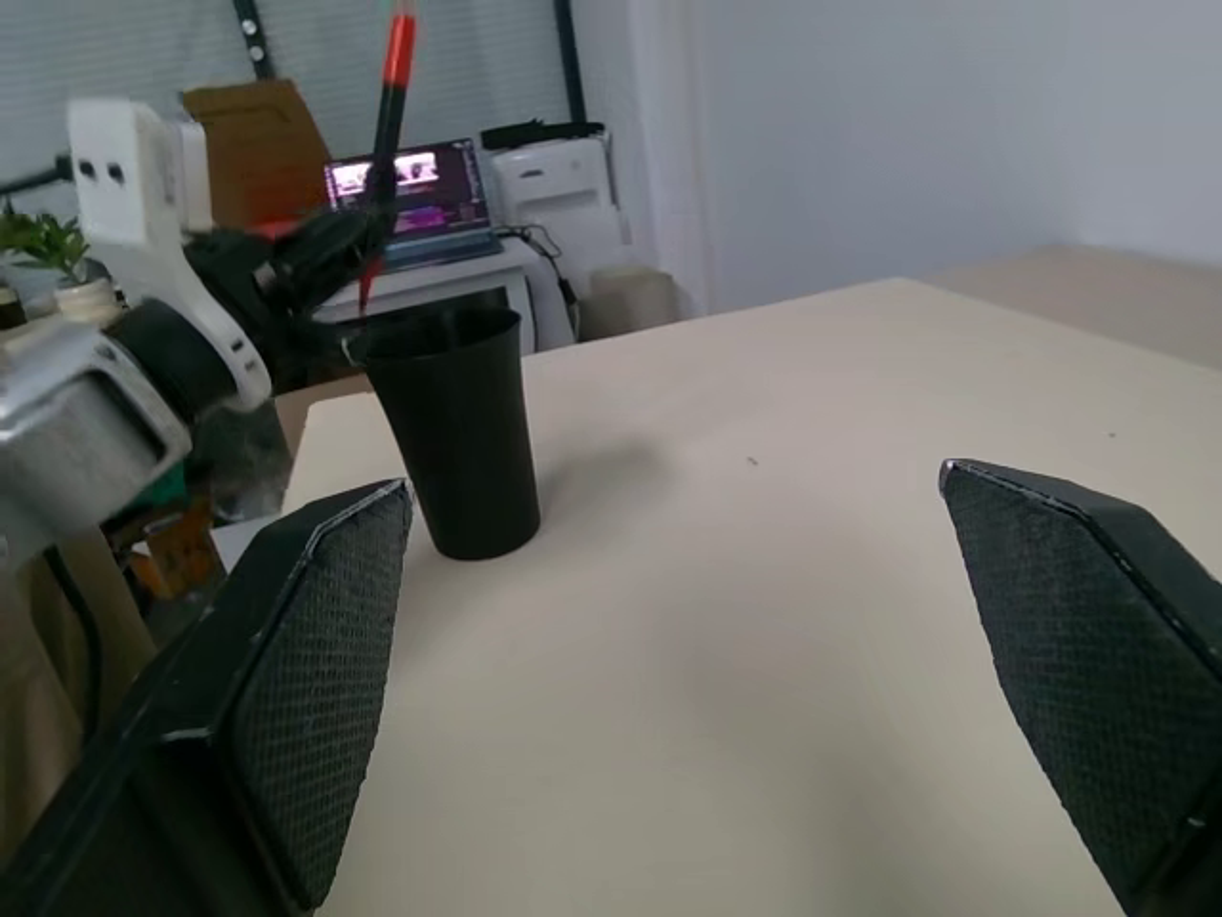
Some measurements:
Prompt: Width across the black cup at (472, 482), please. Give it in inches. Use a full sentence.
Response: The black cup at (472, 482) is approximately 2.5 in in width.

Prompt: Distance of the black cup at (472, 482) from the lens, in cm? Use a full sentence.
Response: The black cup at (472, 482) is at a depth of 36.1 cm.

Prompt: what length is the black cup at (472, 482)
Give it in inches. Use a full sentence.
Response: Based on the photo, the length of the black cup at (472, 482) is estimated at 5.2 in.

